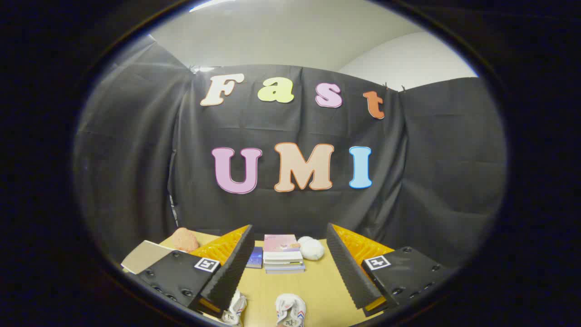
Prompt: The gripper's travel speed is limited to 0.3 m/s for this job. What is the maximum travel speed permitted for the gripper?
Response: The maximum permitted travel speed is 0.3 m/s.

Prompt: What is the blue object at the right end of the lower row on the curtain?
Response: It is a decorative capital letter I.

Prompt: From the viewpoint of this shot, is the point seen at (312,249) under 40 centimetres away?
Response: No.

Prompt: Next: point (206,211) or point (181,230), which is closer to the camera?
Response: point (181,230)

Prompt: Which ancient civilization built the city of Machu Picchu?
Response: Machu Picchu was built by the Inca civilization.

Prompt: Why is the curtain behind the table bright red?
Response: The curtain behind the table is not red; it is black.

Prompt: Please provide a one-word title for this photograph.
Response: Lettering

